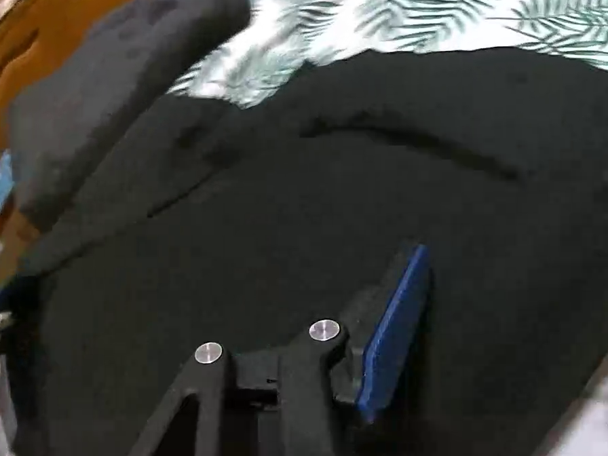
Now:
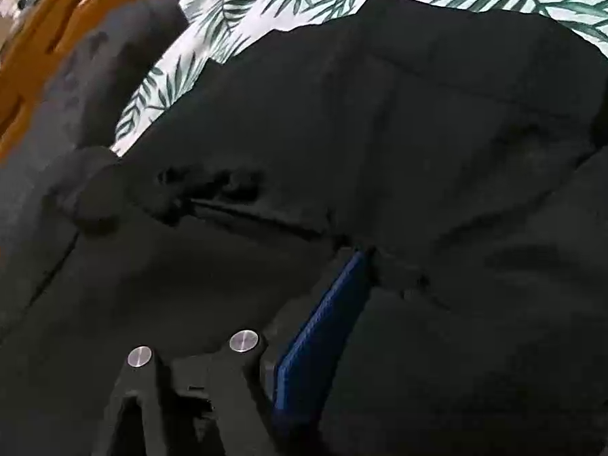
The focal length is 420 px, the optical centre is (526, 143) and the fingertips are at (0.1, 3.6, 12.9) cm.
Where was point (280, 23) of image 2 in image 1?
[374, 44]
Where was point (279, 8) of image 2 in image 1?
[370, 31]
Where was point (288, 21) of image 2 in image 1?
[380, 44]
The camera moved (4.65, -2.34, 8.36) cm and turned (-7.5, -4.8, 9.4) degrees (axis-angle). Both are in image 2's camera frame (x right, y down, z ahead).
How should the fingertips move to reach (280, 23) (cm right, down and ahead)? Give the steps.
Match in image 1: (374, 44)
Lens distortion: too large to triangulate
Depth by eye: about 23.2 cm
Right of the camera: about -16.0 cm
Down from the camera: about -7.8 cm
From the fingertips = (right, down, depth) - fingertips = (-16.0, -7.8, 23.2) - (0.1, 3.6, 12.9) = (-16.1, -11.4, 10.3) cm
If I closed now, would that point be between the fingertips? no
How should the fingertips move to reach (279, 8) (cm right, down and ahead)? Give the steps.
Match in image 1: (370, 31)
Lens distortion: too large to triangulate
Depth by eye: about 24.0 cm
Right of the camera: about -16.9 cm
Down from the camera: about -9.2 cm
From the fingertips = (right, down, depth) - fingertips = (-16.9, -9.2, 24.0) - (0.1, 3.6, 12.9) = (-17.0, -12.8, 11.1) cm
If I closed now, would that point be between the fingertips? no
